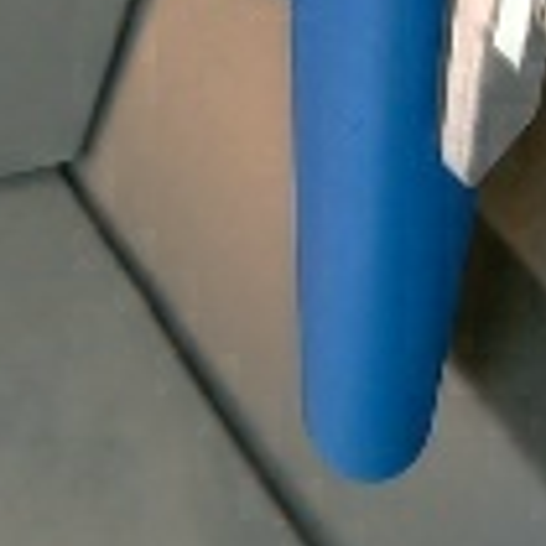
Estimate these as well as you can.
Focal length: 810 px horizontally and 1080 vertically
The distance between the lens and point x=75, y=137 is 436 mm.
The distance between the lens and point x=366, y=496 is 361 mm.
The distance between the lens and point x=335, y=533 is 375 mm.
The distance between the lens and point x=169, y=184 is 410 mm.
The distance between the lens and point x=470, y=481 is 327 mm.
